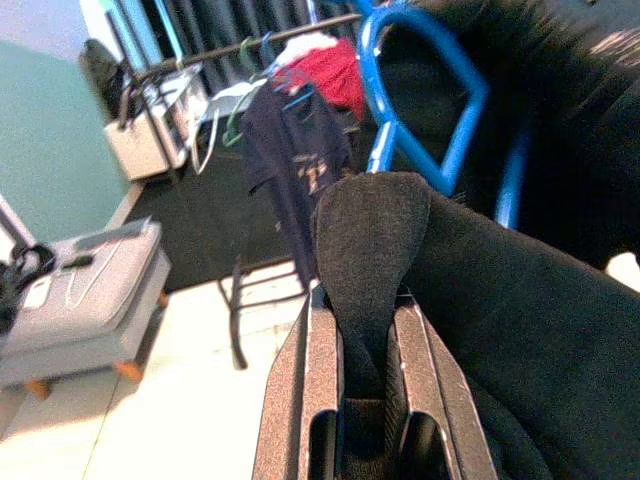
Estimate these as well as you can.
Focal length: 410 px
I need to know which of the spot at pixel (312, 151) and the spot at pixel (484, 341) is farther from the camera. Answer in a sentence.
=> The spot at pixel (312, 151) sits farther back.
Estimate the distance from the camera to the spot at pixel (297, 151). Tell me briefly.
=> 996 millimetres from the camera.
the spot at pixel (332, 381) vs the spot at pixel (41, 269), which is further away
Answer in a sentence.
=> I think the spot at pixel (41, 269).
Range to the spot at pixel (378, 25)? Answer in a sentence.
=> I'd say 123 millimetres.
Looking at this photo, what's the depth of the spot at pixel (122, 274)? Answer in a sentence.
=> The spot at pixel (122, 274) sits about 1036 millimetres away.
